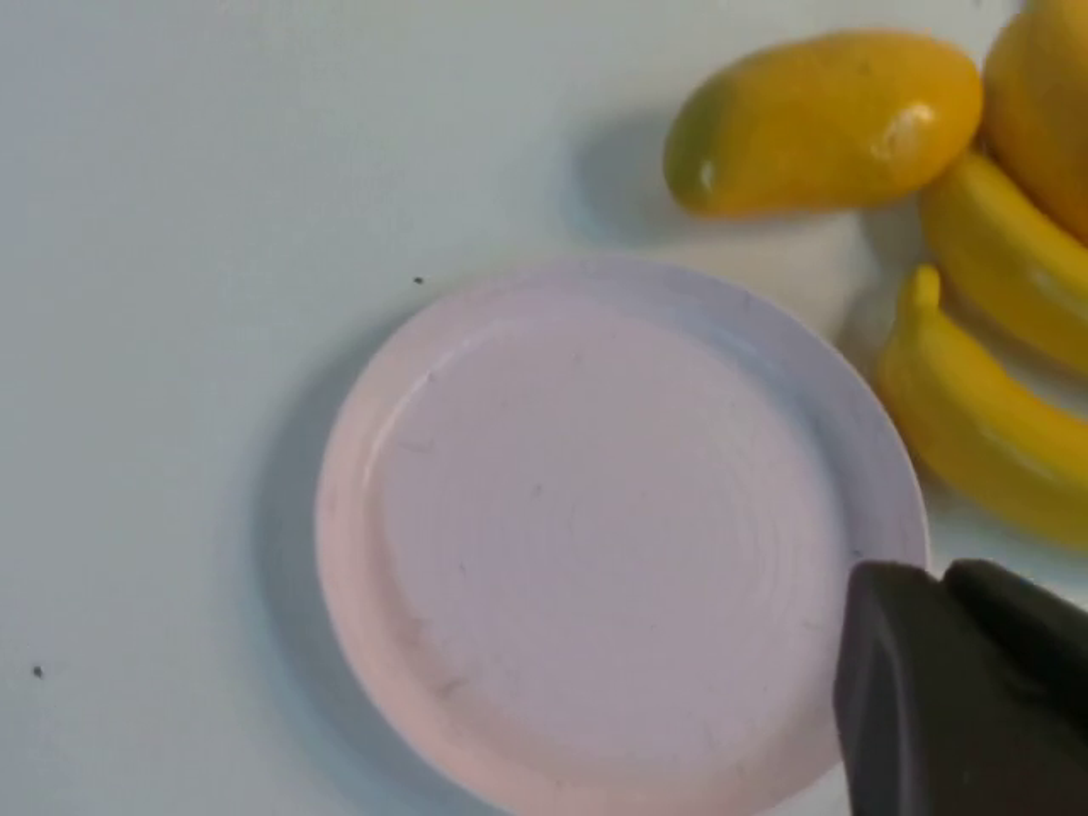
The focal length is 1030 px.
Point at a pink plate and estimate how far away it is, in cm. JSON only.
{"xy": [612, 529], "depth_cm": 32.2}
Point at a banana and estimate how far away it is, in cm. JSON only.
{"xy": [978, 427], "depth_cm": 32.4}
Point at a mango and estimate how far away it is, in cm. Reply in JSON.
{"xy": [825, 119], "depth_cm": 34.1}
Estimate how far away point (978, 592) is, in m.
0.102
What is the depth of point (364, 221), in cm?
36.4
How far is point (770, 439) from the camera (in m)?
0.340
